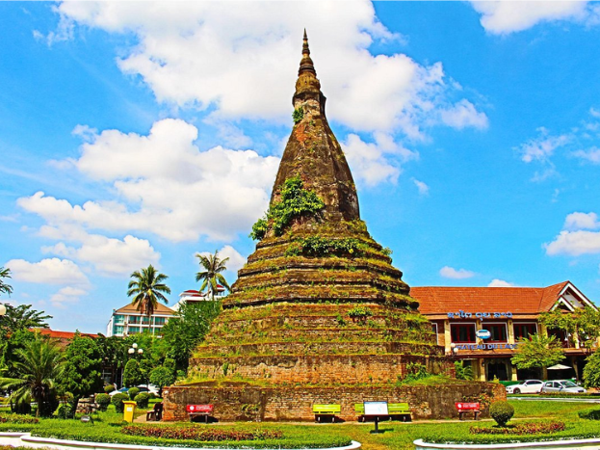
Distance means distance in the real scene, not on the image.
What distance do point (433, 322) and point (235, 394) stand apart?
26.8 meters

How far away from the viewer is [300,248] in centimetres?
2249

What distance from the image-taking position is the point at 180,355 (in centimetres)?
3536

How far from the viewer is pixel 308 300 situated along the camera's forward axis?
2075 cm

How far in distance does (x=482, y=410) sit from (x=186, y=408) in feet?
32.8

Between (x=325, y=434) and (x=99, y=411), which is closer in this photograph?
(x=325, y=434)

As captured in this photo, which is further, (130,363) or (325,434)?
(130,363)

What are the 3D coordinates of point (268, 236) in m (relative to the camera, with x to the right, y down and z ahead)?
(-1.49, 0.55, 25.06)

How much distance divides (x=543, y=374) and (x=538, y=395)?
13.4 metres

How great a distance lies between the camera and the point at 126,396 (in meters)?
25.3

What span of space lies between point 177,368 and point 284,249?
16.3m

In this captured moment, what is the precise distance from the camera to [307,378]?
18498 mm

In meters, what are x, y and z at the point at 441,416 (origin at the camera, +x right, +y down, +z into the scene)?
(4.71, 6.38, 17.72)

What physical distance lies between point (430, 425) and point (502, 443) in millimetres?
4585

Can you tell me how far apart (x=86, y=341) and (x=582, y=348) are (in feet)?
122

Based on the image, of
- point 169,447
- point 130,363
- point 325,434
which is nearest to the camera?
point 169,447

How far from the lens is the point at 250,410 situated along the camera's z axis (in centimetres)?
1755

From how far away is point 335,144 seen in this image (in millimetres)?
26312

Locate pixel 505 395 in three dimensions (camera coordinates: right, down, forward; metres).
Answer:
(7.34, 6.10, 19.02)

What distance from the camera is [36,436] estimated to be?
42.8ft

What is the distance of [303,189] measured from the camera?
24.4 metres

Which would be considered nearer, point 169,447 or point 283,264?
point 169,447

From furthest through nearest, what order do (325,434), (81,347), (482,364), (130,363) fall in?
1. (482,364)
2. (130,363)
3. (81,347)
4. (325,434)
